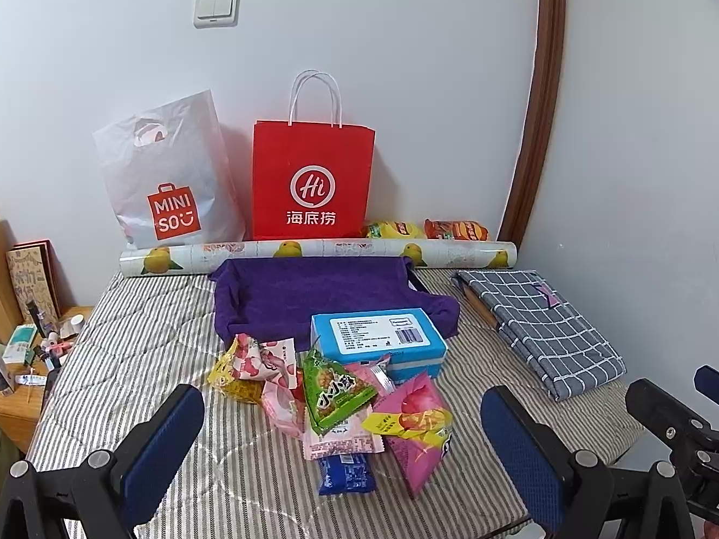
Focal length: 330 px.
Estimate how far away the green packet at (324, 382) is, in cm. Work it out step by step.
Actual size ≈ 7.6 cm
Opposite edges: (304, 354), (349, 417)
Apparent size = sqrt((349 - 304)^2 + (417 - 354)^2) = 77 px
Depth = focal length * actual size / apparent size = 330 * 7.6 / 77 = 32.6 cm
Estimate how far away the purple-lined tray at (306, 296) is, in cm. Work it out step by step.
Actual size ≈ 37.0 cm
Opposite edges: (213, 306), (455, 299)
Apparent size = sqrt((455 - 213)^2 + (306 - 299)^2) = 242 px
Depth = focal length * actual size / apparent size = 330 * 37.0 / 242 = 50.5 cm
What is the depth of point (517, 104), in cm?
69.0
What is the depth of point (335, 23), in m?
0.518
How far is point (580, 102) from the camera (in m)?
0.556
